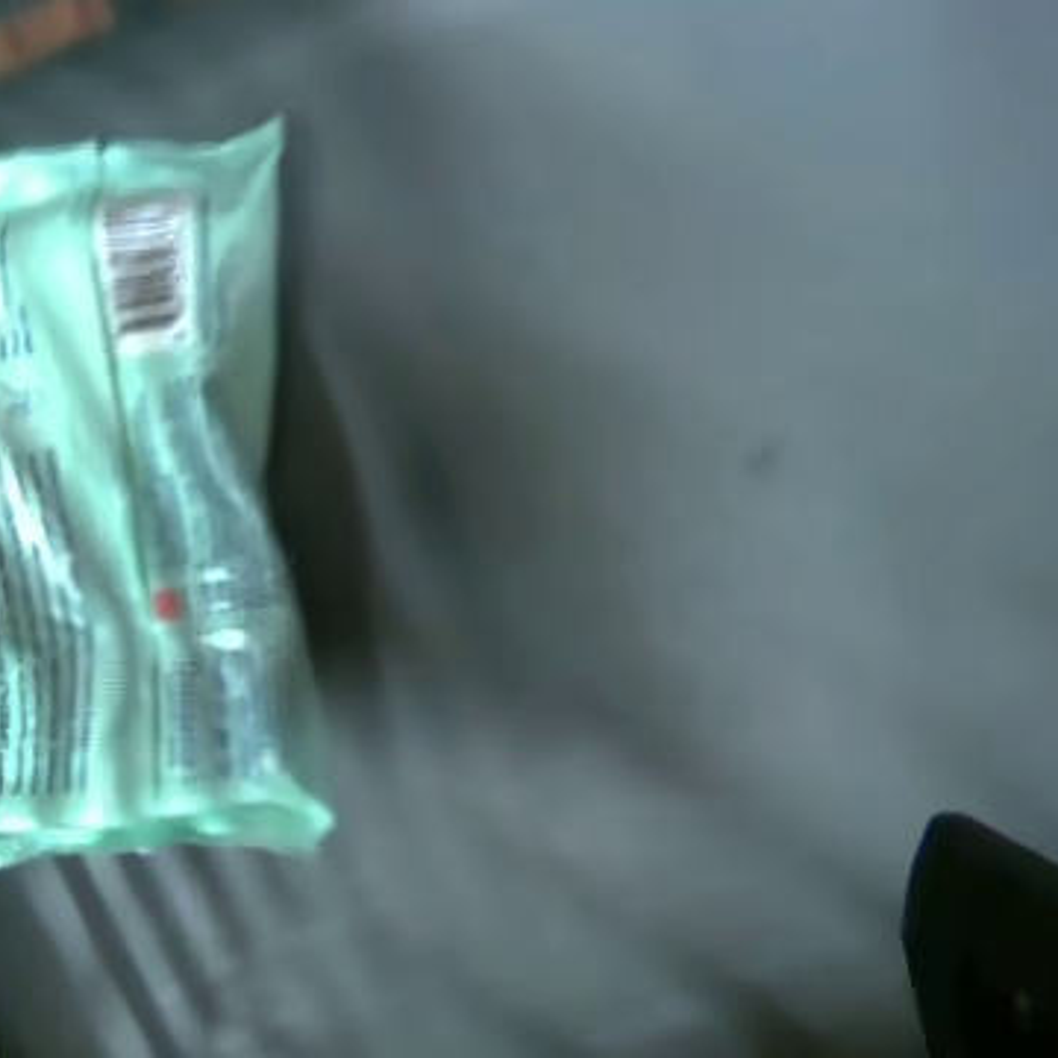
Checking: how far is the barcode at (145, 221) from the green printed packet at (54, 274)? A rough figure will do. The barcode at (145, 221) and the green printed packet at (54, 274) are 2 cm apart.
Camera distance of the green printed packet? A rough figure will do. The distance from the camera to the green printed packet is 17 cm.
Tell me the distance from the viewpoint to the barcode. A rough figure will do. In camera coordinates, the barcode has a depth of 17 cm.
